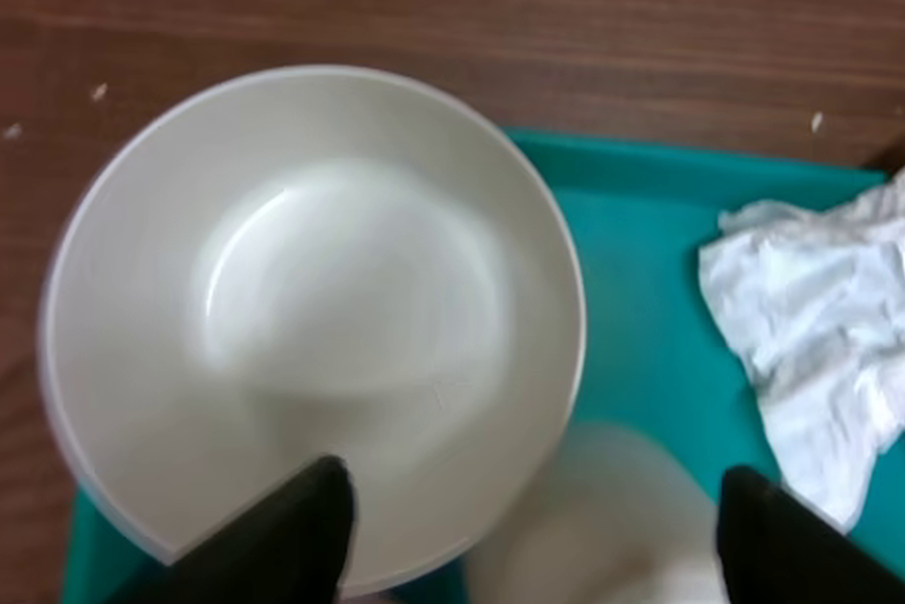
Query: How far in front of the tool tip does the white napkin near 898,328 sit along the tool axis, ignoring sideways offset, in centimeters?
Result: 9
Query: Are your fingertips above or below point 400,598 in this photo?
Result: above
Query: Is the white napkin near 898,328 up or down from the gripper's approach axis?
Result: down
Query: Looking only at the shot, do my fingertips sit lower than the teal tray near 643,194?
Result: yes
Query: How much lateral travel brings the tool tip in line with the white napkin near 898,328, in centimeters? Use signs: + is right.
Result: +11
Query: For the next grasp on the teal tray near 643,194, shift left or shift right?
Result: right
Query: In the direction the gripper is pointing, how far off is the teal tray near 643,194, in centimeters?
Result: 12
